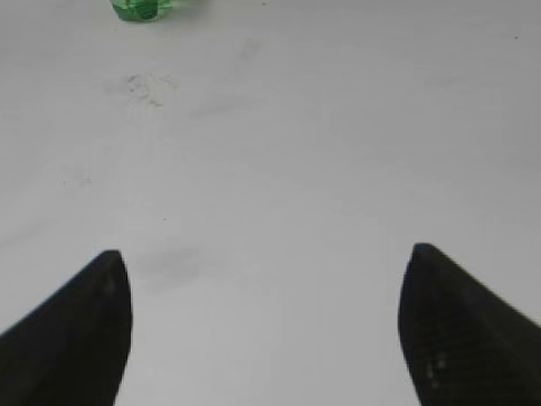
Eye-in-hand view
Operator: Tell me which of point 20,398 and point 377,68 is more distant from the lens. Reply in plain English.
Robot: Point 377,68 is further away.
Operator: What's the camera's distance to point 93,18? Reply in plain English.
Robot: Looks like 544 millimetres.
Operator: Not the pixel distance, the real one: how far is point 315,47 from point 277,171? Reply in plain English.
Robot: About 147 millimetres.
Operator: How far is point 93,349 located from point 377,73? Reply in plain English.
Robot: 424 millimetres
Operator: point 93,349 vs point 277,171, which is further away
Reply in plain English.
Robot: Point 277,171 is the more distant one.
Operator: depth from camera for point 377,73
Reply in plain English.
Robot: 478 millimetres, roughly.
